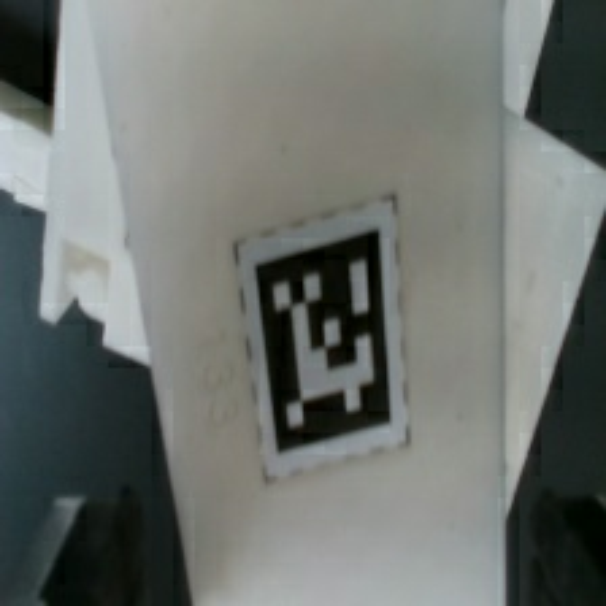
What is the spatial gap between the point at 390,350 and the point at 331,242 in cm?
1.3

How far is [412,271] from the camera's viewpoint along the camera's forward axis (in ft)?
0.208

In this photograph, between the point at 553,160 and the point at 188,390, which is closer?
the point at 188,390

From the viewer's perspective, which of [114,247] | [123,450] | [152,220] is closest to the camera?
[152,220]

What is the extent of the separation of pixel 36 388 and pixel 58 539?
0.701ft

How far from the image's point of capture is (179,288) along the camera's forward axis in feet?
0.206

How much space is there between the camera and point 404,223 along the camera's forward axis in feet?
0.203

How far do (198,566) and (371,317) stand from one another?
0.123ft

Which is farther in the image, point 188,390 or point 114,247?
point 114,247

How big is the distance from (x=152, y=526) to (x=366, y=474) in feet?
0.762

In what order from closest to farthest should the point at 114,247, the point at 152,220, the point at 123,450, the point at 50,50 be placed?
the point at 152,220
the point at 114,247
the point at 50,50
the point at 123,450

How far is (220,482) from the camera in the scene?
69 millimetres

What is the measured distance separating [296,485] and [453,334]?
0.028m

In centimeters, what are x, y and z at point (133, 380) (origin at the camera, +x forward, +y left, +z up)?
(24.8, 10.1, -2.7)

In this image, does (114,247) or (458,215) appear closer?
(458,215)

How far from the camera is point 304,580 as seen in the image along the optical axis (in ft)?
0.241

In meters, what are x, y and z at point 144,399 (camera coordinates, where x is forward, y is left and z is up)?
(0.251, 0.095, -0.033)

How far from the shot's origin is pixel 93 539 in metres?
0.072

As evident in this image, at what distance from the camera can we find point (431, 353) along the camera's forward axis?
66mm

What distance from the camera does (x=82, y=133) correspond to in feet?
0.279

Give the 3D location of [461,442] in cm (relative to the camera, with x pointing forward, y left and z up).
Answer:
(6.9, -2.5, -1.3)

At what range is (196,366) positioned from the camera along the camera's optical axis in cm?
6.5
